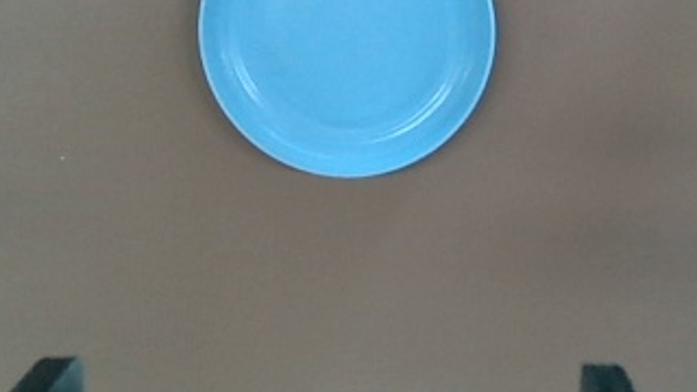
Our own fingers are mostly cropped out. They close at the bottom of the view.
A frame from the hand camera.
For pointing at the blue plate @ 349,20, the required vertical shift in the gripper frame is up.
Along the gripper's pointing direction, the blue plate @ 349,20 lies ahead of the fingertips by 0.43 m.
